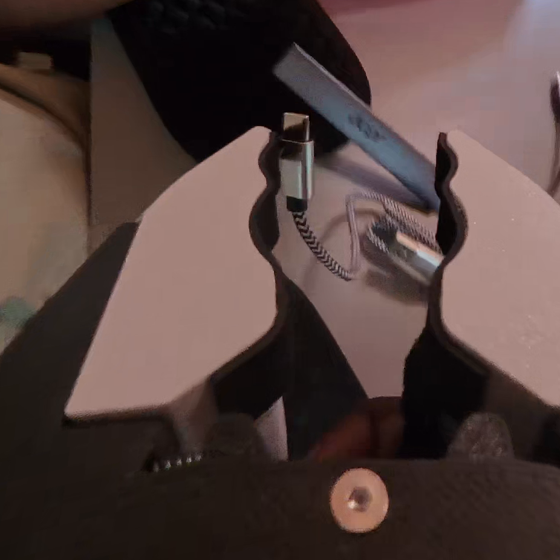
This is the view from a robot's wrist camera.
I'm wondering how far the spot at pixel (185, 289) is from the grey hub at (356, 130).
198mm.
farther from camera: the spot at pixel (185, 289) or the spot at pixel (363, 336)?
The spot at pixel (363, 336).
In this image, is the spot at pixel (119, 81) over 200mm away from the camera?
Yes.
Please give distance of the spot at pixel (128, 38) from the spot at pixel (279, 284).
254mm.
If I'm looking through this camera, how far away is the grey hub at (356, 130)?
255mm.
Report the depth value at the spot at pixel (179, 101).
262mm.
